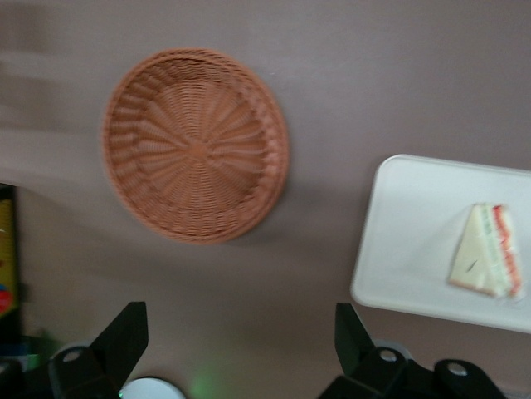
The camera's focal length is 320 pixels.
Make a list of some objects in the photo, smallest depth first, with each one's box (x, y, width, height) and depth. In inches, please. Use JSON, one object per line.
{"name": "white tray", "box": [351, 155, 180, 177], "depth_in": 20.6}
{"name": "brown wicker basket", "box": [103, 48, 186, 196], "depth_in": 20.7}
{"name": "black yellow box", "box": [0, 184, 21, 160], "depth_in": 23.3}

